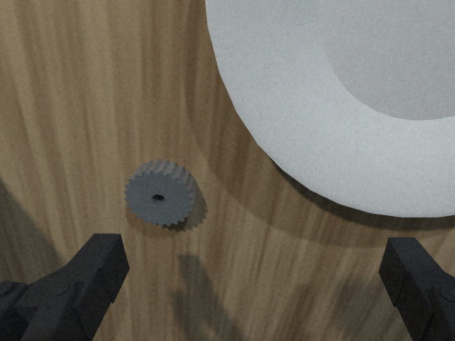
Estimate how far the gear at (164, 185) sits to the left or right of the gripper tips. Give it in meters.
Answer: left: 0.038 m
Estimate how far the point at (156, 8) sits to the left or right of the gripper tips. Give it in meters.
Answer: left: 0.034 m
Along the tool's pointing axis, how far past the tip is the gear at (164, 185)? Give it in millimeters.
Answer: 29 mm
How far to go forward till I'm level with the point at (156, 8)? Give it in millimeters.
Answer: 39 mm
